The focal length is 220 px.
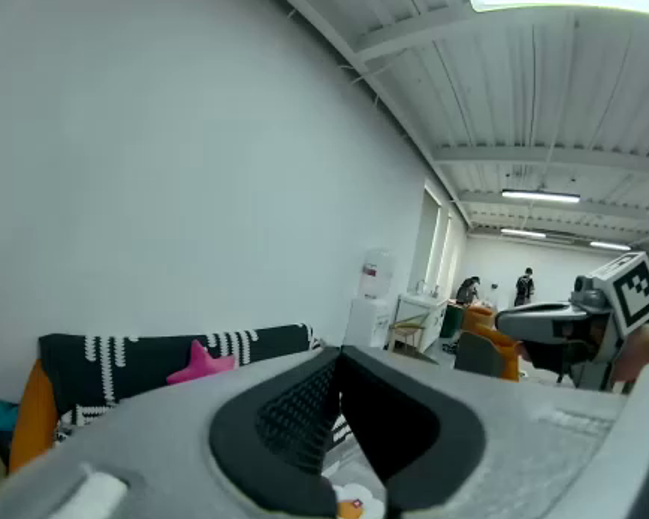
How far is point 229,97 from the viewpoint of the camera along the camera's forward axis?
100.9 cm

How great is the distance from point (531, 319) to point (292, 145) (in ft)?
4.91

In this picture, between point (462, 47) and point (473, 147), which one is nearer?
point (462, 47)

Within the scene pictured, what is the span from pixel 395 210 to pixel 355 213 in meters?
0.80

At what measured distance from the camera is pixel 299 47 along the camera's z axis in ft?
3.95

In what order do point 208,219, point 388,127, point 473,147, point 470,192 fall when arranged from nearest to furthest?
point 208,219 < point 388,127 < point 473,147 < point 470,192

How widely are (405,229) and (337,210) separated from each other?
1396mm

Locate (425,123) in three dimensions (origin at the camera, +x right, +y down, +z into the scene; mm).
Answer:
(1248, -1706, 2372)

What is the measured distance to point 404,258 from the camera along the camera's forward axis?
2907 millimetres

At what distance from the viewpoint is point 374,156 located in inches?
81.01

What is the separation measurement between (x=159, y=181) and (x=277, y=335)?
3.668 ft

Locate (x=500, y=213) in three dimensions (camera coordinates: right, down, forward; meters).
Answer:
(4.524, -1.131, 4.780)

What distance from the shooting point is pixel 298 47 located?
1197 millimetres

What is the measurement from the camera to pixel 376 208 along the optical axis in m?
2.21

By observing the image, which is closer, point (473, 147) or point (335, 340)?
point (335, 340)

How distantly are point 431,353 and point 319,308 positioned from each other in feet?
7.36

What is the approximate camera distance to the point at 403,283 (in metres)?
3.00

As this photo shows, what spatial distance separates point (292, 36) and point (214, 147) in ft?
3.29

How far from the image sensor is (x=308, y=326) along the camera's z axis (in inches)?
67.50

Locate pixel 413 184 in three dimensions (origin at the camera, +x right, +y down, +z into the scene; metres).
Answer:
(1.197, -1.008, 2.809)

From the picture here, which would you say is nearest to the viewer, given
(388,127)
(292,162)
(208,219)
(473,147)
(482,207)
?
(208,219)

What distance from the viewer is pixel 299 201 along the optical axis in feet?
4.93

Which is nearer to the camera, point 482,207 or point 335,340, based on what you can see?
point 335,340
